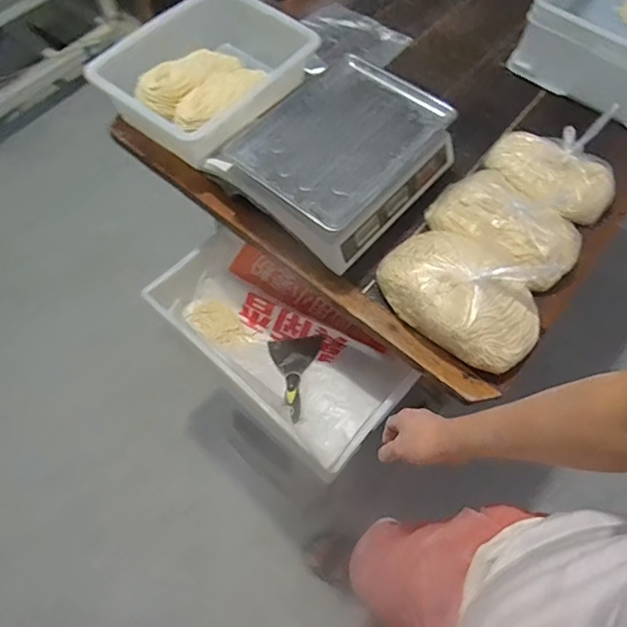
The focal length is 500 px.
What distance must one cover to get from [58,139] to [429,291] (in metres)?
2.06

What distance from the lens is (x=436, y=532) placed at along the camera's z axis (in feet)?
2.16

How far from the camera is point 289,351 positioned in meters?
1.02

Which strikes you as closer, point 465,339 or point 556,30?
point 465,339

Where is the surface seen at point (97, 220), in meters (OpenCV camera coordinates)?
(-0.992, -0.427, 2.278)

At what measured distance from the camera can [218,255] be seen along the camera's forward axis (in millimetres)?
1078

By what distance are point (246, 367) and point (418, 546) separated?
481 mm

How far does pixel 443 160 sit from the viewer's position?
2.952ft

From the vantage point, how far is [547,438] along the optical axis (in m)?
0.49

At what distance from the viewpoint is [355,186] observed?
77.0cm

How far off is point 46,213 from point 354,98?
5.851 feet

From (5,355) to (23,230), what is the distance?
1.869 feet

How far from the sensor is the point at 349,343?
3.373 ft

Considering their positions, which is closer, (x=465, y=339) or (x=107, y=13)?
(x=465, y=339)

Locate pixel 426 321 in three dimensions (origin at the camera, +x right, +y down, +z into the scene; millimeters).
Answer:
(169, 12, 741)

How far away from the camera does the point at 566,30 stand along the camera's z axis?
3.168 ft

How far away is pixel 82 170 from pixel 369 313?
1935 mm

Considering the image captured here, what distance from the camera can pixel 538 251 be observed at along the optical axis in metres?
0.79

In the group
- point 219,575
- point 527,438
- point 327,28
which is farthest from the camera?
point 219,575

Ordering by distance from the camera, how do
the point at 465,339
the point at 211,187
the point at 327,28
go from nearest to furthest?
the point at 465,339
the point at 211,187
the point at 327,28

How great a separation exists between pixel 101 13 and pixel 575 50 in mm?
1939

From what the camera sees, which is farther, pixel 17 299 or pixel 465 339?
pixel 17 299

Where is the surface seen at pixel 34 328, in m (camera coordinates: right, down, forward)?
(-1.147, 0.059, 2.043)
